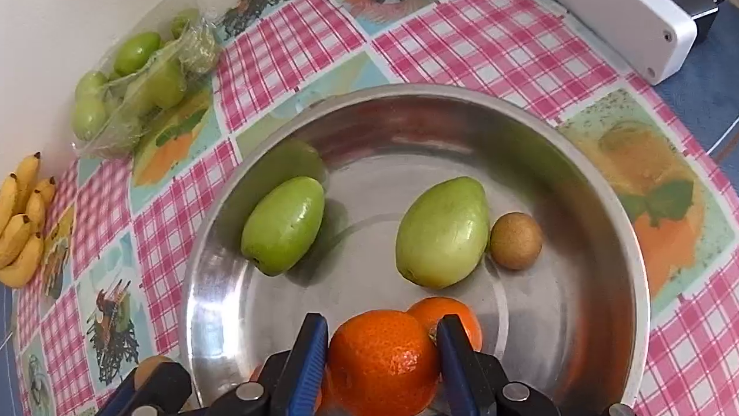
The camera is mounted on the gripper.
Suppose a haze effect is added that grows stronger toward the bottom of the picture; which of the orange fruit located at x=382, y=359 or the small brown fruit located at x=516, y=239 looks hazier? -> the orange fruit
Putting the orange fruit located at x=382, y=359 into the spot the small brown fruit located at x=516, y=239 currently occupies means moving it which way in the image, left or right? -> right
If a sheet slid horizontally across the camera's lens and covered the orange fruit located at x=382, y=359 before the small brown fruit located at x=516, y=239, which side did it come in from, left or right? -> left
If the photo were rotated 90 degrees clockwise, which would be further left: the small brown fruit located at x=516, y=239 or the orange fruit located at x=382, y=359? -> the orange fruit
